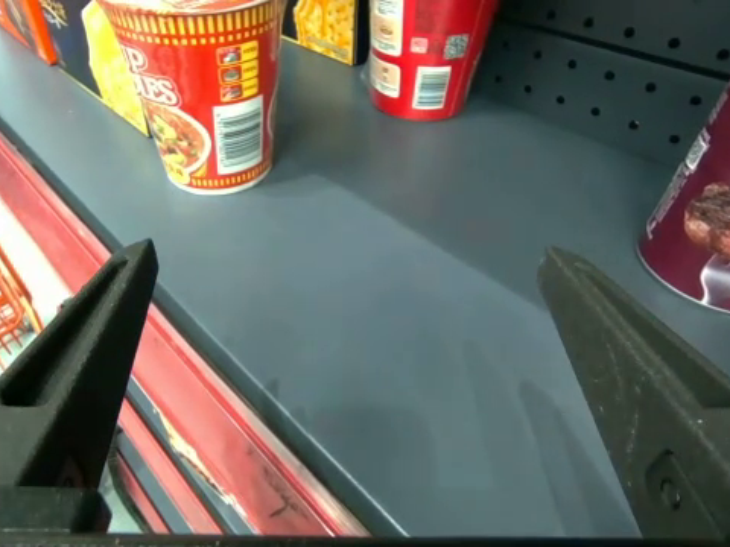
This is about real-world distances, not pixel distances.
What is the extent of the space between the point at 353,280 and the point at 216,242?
0.070 m

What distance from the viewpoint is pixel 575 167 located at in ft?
0.933

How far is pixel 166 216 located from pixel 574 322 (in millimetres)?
203

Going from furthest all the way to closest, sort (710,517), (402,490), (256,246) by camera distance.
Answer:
(256,246)
(402,490)
(710,517)

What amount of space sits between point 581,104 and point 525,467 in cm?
24.5

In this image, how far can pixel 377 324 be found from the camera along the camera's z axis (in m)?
0.200

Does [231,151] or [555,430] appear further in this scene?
[231,151]

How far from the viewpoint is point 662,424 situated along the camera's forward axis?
8.5 cm

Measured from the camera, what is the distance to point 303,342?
0.194 metres

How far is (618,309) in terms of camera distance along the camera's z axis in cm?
10.3

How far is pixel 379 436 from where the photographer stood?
16.8 cm

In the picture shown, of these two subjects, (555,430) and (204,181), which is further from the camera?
(204,181)

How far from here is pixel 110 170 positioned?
10.74 inches

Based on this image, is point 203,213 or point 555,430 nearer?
point 555,430

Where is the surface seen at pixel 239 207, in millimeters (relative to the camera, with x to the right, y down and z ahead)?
(-65, -34, 252)

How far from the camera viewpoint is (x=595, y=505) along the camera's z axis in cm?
15.6

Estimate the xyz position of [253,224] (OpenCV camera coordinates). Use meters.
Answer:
(-0.055, -0.025, 0.242)

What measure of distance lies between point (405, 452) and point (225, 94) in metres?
0.170

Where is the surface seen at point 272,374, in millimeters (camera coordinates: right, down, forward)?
(-34, 38, 183)

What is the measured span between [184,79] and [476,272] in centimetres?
15.4

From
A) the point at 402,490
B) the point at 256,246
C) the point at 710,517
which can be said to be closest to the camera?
the point at 710,517

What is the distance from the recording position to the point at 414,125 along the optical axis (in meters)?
0.320

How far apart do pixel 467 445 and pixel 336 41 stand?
0.327 m
